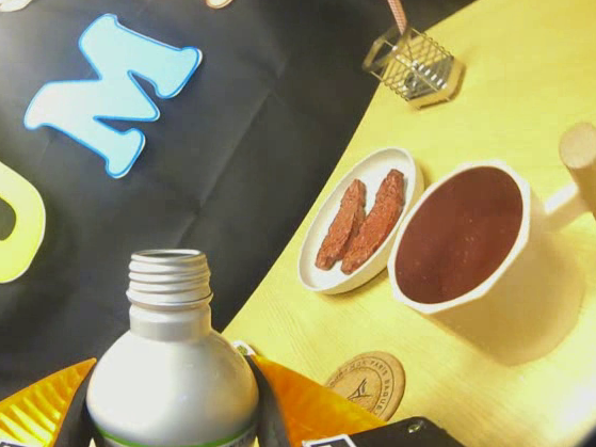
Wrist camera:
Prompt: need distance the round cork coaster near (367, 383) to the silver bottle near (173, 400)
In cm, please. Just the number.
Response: 19.1

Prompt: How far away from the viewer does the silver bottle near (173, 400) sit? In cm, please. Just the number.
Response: 8.7

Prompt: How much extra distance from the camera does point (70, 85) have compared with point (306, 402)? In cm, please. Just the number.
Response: 43.2

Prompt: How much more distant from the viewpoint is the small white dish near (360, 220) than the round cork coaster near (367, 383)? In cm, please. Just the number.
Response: 19.5

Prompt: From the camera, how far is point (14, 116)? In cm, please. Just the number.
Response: 50.9

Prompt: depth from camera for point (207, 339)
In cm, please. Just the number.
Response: 10.7

